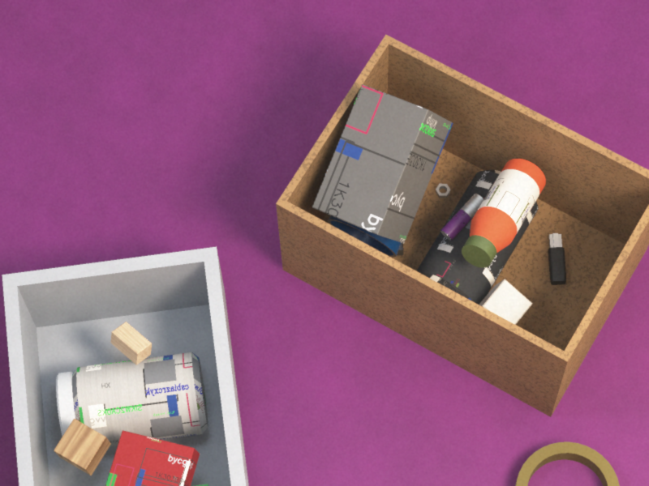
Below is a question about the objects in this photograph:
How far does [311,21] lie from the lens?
2.09 metres

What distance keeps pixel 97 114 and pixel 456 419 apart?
0.48 metres

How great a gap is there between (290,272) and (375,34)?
0.28 m

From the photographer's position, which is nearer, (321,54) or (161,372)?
(161,372)

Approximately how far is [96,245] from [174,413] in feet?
0.74

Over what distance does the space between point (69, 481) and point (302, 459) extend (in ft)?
0.73

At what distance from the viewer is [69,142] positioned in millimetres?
2045

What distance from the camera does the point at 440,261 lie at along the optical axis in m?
1.92

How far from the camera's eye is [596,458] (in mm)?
1889

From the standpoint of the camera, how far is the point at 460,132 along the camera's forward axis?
6.477 feet

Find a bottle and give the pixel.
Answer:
(503, 211)

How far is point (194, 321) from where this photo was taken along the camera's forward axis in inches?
77.51

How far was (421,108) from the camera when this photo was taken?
5.983ft

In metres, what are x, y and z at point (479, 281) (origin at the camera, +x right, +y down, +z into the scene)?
(0.147, 0.037, 1.915)

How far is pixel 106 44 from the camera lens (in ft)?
6.84

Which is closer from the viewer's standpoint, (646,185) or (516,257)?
(646,185)

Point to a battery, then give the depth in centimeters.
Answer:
[462, 217], 191.7 centimeters

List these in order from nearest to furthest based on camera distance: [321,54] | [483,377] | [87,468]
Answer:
[87,468]
[483,377]
[321,54]

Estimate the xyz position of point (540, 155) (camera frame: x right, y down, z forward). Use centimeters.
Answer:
(20.6, -8.4, 191.8)
